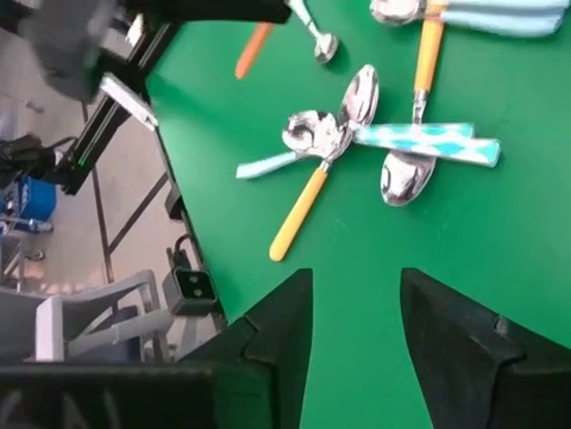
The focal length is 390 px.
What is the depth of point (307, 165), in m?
0.372
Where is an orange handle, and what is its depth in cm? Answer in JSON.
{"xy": [249, 54], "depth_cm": 47.1}
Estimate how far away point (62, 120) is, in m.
3.412
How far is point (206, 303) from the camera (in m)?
0.395
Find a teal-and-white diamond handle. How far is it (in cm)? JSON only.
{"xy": [441, 141], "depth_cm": 27.7}
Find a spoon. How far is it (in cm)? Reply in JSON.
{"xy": [309, 130], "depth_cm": 35.5}
